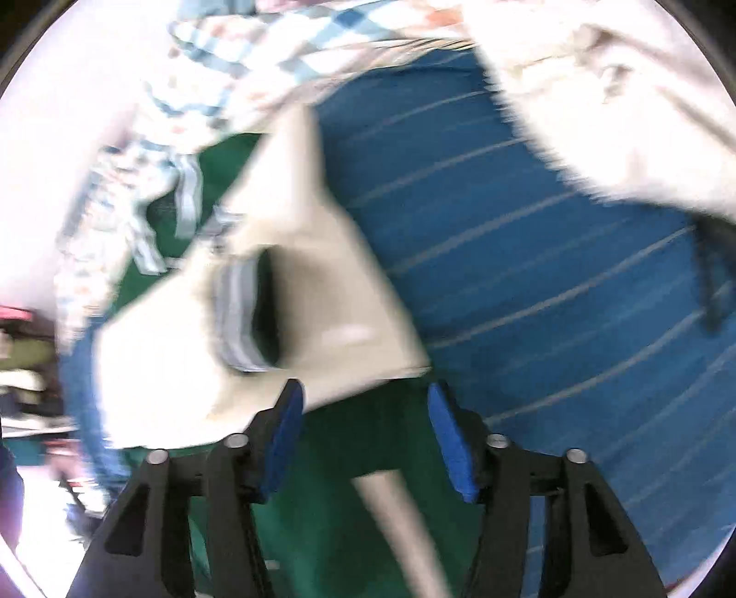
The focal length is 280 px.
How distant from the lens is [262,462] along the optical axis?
0.212ft

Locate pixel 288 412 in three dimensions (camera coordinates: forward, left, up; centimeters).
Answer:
(8.9, 2.7, -3.4)

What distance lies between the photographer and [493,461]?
0.068m

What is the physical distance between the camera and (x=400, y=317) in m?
0.177

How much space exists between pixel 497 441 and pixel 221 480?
0.078 m

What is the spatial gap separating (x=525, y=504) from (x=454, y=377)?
115 millimetres

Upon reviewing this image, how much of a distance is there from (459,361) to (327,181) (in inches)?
6.47

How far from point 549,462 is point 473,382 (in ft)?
0.303

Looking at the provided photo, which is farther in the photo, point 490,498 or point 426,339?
point 426,339

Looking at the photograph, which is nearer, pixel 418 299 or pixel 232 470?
pixel 232 470

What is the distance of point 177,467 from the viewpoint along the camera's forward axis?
0.061 m

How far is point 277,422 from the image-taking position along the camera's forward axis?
8.1 cm

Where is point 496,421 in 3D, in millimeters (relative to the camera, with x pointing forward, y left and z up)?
(147, -78, -66)

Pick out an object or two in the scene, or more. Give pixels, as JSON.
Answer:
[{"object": "cream sleeve", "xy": [294, 294]}, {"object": "jacket", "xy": [349, 460]}, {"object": "striped cuff", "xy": [237, 317]}, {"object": "pale cream garment", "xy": [620, 92]}]

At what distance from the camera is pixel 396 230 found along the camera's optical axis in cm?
18.3

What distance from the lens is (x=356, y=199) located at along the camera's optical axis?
0.194 metres

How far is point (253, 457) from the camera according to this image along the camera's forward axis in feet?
0.215

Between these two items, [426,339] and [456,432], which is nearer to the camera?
[456,432]
